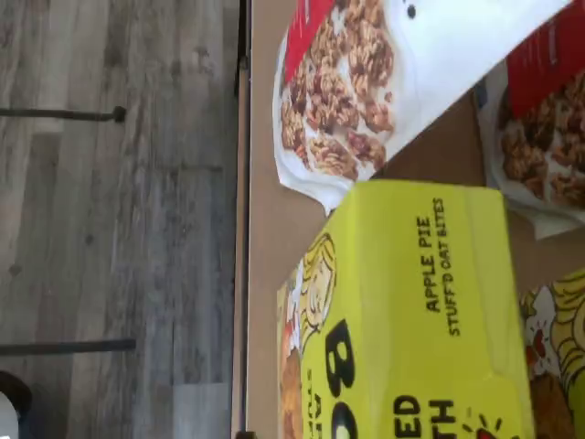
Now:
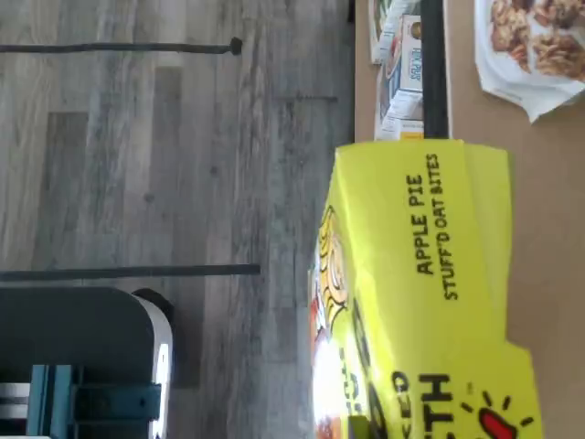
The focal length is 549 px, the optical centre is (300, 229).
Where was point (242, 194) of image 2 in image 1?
[119, 264]
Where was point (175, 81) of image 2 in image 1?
[52, 148]
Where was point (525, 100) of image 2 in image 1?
[316, 193]
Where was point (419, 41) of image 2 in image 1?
hidden
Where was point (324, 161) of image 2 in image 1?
[208, 230]
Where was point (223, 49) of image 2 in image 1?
[106, 117]
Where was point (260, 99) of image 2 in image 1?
[143, 167]
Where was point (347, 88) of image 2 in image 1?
[232, 159]
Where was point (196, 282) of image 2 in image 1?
[63, 360]
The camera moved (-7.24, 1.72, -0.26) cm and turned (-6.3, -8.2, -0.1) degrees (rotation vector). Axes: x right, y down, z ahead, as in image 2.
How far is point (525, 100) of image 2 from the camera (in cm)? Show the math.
In image 1: (316, 193)
Lens distortion: small
With the camera's turn undone = (316, 193) rotated by (6.3, 8.2, 0.1) degrees = (396, 131)
Disparity in x = 396 − 525 = -129 px
Pixels from centre = 396 − 300 = 96 px
Depth = (focal length × move right − pixels from centre × move ahead) ÷ disparity = (549 × (-7.24) − 96 × (-0.26)) ÷ (-129) = (-3974.76 − (-24.96)) ÷ (-129) = -3949.8 ÷ (-129) = 30.6 cm
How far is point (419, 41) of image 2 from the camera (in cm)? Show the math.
In image 1: hidden, so can't triangulate
Estimated depth ≈ 82.5 cm
